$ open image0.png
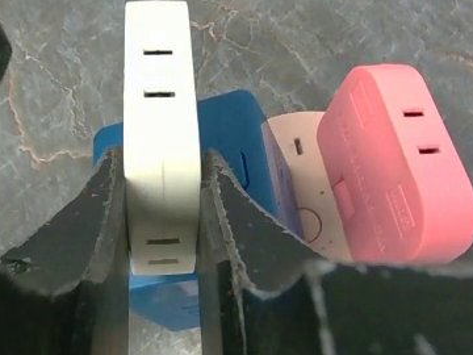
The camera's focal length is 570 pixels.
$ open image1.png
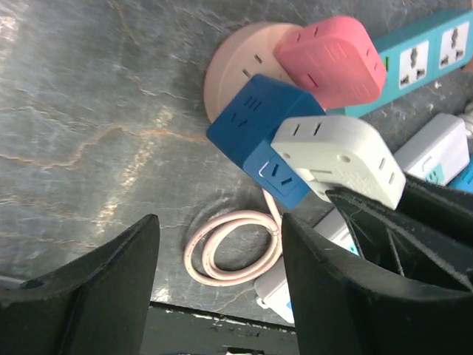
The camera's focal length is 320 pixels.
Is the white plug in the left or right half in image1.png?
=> right
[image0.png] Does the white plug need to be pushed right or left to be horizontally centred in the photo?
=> right
